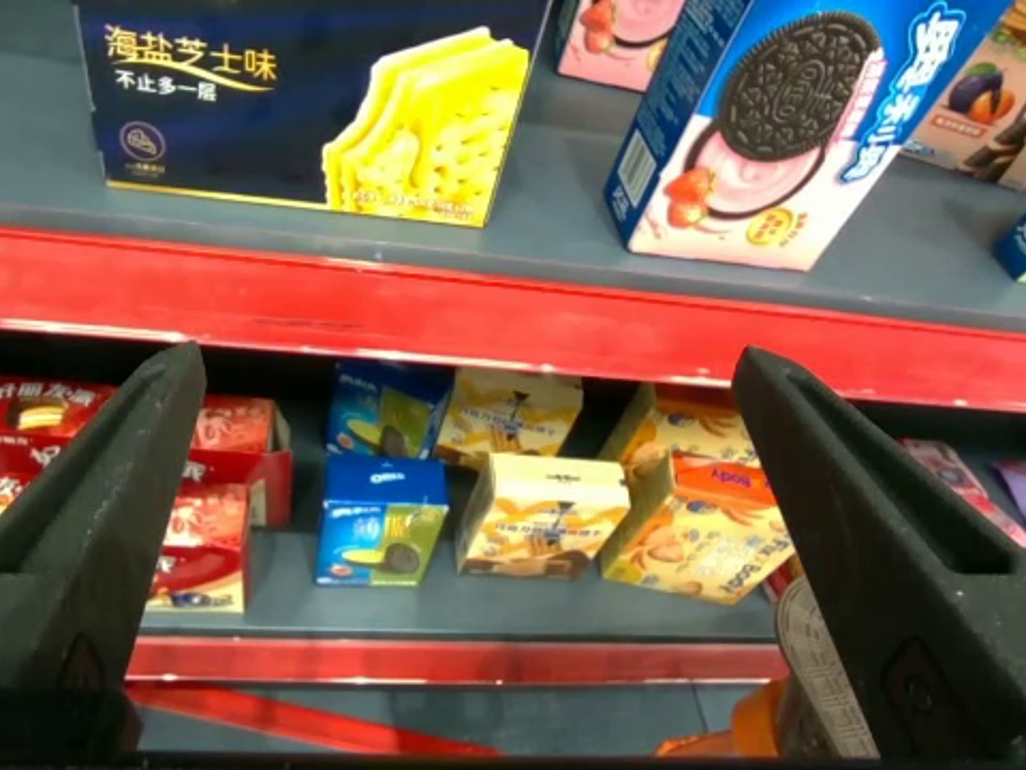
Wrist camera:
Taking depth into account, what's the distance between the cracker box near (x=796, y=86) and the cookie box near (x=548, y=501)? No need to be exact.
34 centimeters

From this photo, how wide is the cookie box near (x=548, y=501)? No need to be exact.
Around 12 centimeters, I'd say.

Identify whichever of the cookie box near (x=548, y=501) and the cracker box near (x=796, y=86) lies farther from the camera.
Looks like the cookie box.

